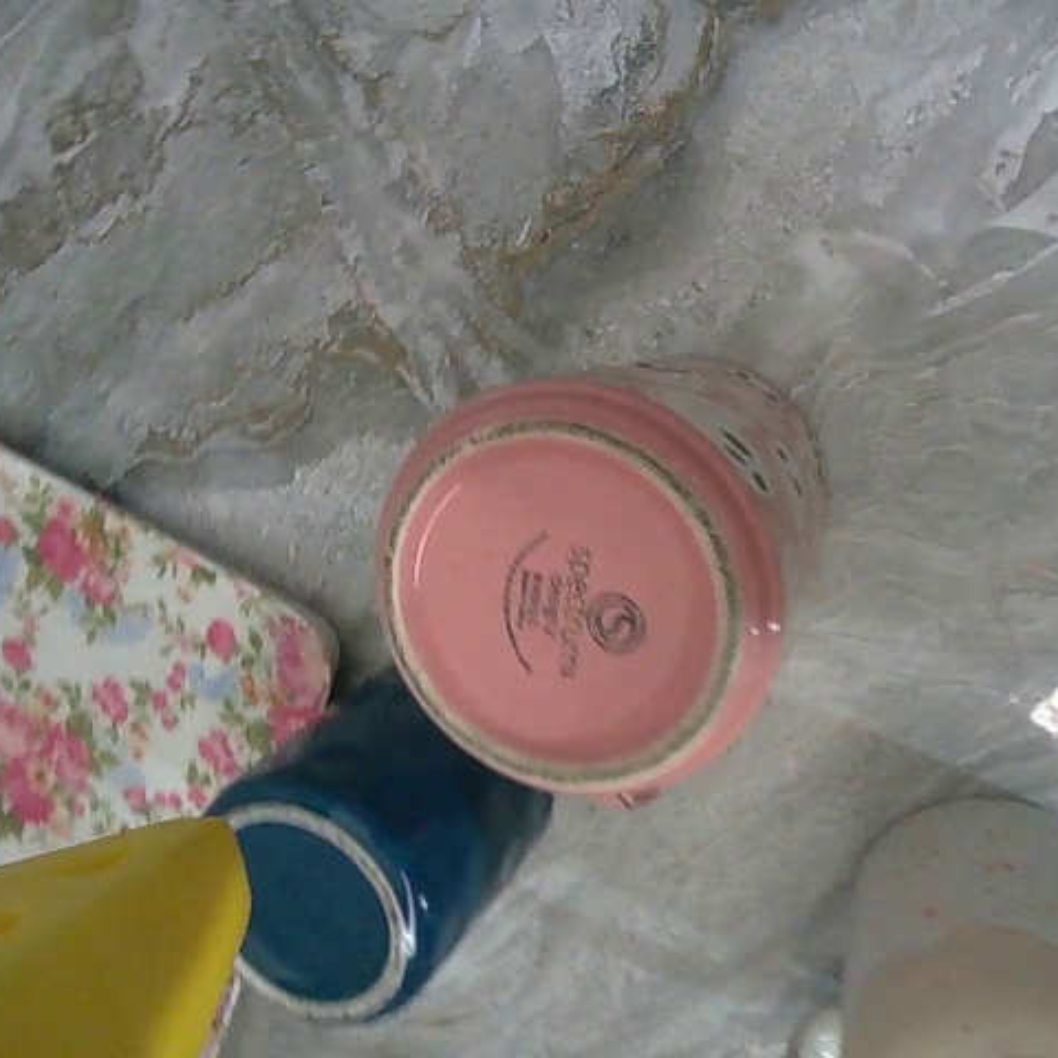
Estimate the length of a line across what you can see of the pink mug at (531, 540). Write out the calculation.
True size ≈ 8.0 cm
Edges: (391, 493), (783, 626)
Apparent size = √((783 - 391)² + (626 - 493)²) = 414 px
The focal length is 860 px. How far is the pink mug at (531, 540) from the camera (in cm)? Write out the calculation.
Distance = focal length · true size / apparent size = 860 · 8.0 / 414 = 16.6 cm
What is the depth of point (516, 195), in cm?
26.7
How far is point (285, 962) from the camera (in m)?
0.249
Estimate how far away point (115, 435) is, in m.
0.328
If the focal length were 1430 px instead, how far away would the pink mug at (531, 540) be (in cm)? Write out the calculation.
Distance = focal length · true size / apparent size = 1430 · 8.0 / 414 = 27.6 cm
